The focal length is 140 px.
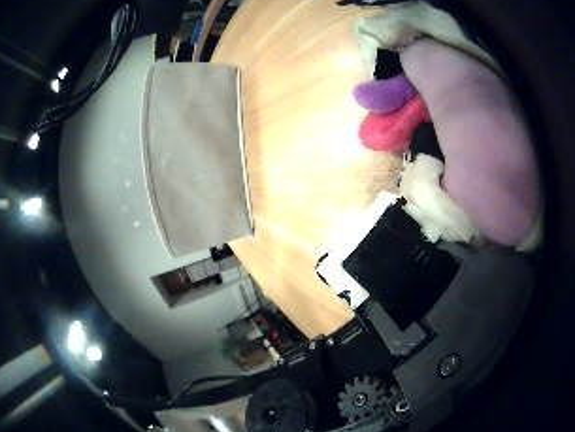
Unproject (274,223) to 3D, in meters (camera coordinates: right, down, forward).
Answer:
(-0.019, 0.011, 0.206)

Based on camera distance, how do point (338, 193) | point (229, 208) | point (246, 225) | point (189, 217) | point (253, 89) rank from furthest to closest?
point (246, 225)
point (229, 208)
point (189, 217)
point (253, 89)
point (338, 193)

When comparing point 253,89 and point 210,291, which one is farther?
point 210,291

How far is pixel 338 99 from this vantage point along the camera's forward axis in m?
0.08

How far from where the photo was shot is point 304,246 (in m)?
0.16

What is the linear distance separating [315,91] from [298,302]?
0.901 feet

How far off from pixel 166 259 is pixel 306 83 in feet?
9.99

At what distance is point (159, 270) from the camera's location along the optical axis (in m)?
1.93

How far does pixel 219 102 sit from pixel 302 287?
31.0cm

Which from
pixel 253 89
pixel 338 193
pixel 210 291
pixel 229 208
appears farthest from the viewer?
pixel 210 291

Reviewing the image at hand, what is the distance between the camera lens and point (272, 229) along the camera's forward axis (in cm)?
21.6

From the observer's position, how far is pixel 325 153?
107mm

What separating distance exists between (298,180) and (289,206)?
37 mm

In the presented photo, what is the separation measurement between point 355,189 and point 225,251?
2936 mm

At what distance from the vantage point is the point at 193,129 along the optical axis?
0.16 meters

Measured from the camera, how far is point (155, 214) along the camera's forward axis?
0.16m

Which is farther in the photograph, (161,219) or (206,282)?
(206,282)

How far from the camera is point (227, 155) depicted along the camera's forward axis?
207 mm

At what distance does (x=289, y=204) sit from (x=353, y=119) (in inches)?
4.28

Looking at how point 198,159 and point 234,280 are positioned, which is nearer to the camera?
point 198,159

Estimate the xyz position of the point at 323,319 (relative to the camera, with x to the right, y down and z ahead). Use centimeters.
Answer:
(5.2, 14.7, 17.2)

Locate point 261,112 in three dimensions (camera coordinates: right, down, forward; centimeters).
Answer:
(-3.3, -13.4, 15.6)

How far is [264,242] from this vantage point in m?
0.25
